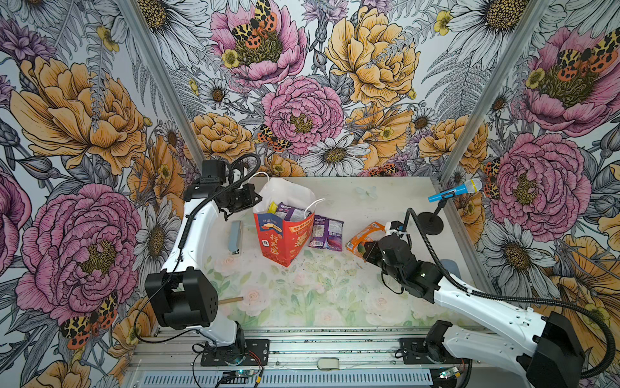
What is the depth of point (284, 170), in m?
1.242
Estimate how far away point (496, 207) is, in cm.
92.1
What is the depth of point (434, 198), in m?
0.923
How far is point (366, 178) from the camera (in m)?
1.276
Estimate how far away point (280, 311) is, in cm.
83.8
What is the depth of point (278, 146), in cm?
113.3
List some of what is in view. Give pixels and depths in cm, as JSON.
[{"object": "wooden stick tool", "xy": [233, 299], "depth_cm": 86.6}]
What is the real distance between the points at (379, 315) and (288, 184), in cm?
54.6
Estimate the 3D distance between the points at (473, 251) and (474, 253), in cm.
0.8
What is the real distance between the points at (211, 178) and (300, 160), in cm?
60.6
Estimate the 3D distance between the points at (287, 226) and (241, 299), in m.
0.328
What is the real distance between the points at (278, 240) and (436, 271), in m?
0.488
